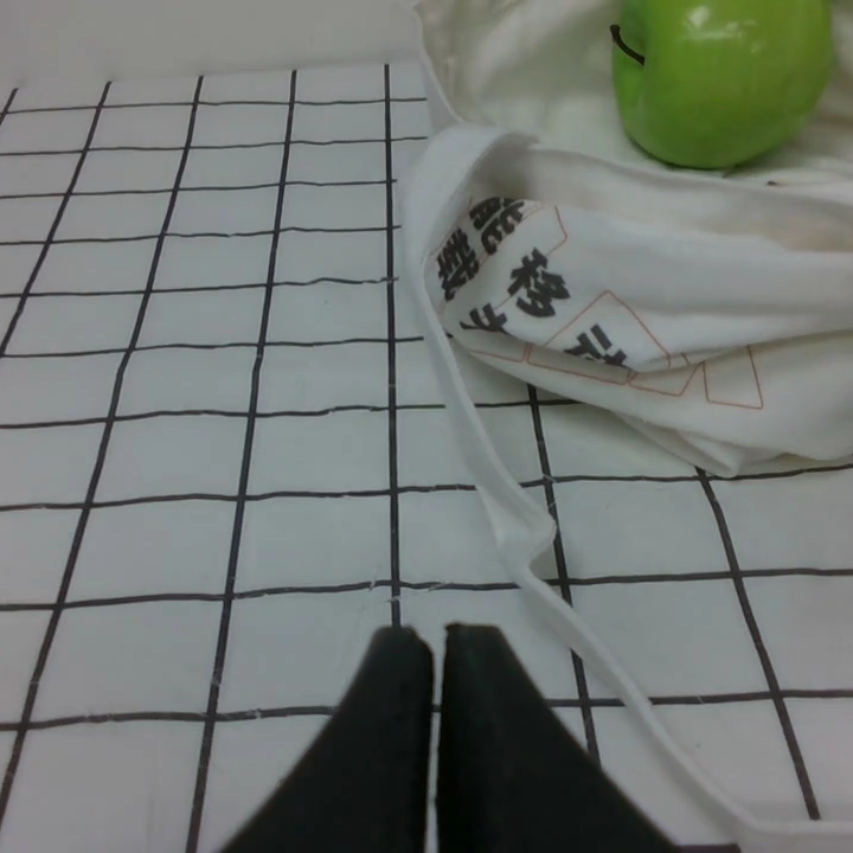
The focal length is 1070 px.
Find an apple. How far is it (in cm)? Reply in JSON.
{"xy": [717, 76], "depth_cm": 33.8}
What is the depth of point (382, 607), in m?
0.291
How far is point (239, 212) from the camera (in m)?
0.447
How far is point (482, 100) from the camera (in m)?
0.373
